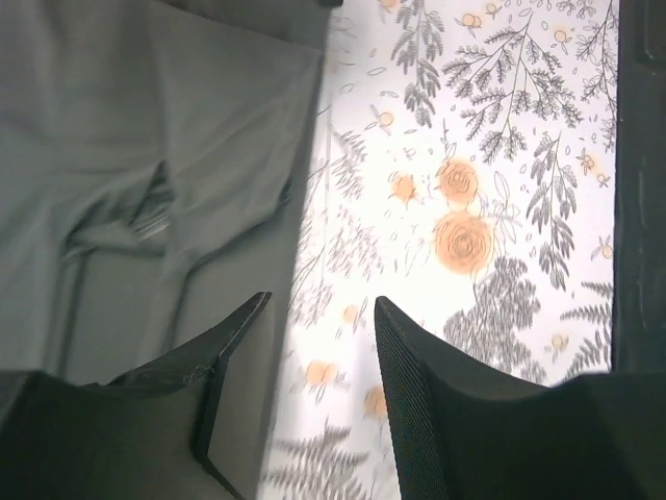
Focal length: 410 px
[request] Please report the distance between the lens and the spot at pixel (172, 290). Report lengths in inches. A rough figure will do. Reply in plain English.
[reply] The depth of the spot at pixel (172, 290) is 10 in.
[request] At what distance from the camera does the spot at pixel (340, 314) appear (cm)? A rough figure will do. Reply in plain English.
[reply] In camera coordinates, the spot at pixel (340, 314) has a depth of 26 cm.
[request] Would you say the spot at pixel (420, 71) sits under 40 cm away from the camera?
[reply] yes
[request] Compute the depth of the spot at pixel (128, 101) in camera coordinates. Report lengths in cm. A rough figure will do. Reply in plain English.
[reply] In this image, the depth of the spot at pixel (128, 101) is roughly 26 cm.
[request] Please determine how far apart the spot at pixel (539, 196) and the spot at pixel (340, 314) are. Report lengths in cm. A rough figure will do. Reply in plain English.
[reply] The spot at pixel (539, 196) and the spot at pixel (340, 314) are 16 cm apart.
